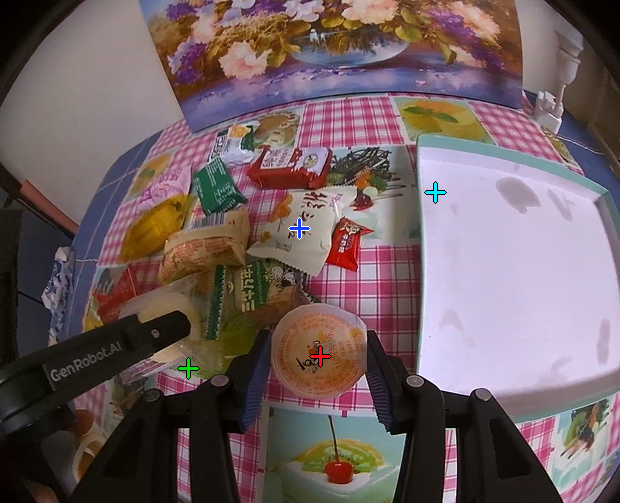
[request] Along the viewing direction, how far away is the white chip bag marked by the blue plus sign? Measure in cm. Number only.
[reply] 18
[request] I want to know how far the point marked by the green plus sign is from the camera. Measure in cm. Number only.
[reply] 19
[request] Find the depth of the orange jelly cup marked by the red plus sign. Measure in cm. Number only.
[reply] 11
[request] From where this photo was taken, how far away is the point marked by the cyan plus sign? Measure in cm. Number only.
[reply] 19
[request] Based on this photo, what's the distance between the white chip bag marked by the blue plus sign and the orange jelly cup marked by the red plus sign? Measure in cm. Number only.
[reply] 10
